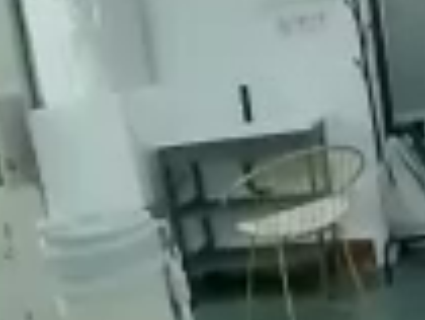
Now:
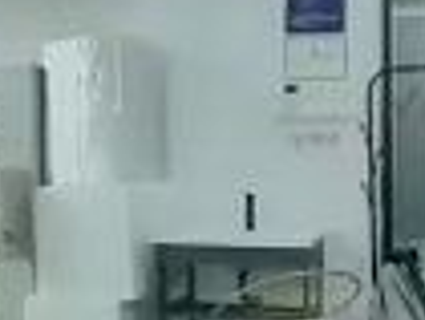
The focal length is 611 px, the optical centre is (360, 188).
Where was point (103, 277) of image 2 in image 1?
[110, 189]
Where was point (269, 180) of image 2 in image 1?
[260, 68]
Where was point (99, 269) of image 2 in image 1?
[105, 182]
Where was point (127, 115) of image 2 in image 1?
[108, 24]
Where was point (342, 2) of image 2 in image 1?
out of view
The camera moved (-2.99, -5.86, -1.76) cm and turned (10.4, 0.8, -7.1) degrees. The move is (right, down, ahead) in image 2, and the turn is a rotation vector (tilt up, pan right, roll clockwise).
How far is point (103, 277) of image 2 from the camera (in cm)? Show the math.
Match in image 1: (110, 189)
Lens distortion: too large to triangulate
Estimated depth ~ 242.8 cm
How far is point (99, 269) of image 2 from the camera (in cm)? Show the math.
Match in image 1: (105, 182)
Lens distortion: too large to triangulate
Estimated depth ~ 243.0 cm
